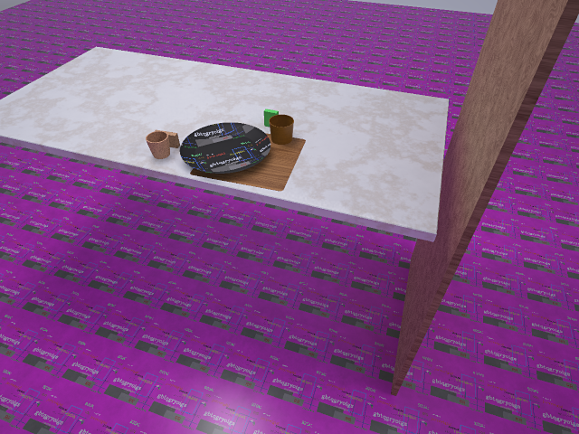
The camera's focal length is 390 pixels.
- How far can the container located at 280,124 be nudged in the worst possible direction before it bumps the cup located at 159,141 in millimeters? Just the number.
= 281
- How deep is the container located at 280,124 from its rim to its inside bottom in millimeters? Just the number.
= 53
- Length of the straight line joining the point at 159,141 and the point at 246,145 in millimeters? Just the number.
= 243
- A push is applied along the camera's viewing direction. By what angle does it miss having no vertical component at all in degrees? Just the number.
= 44
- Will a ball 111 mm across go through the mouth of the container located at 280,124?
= no
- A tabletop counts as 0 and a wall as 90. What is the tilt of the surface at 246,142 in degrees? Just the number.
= 1
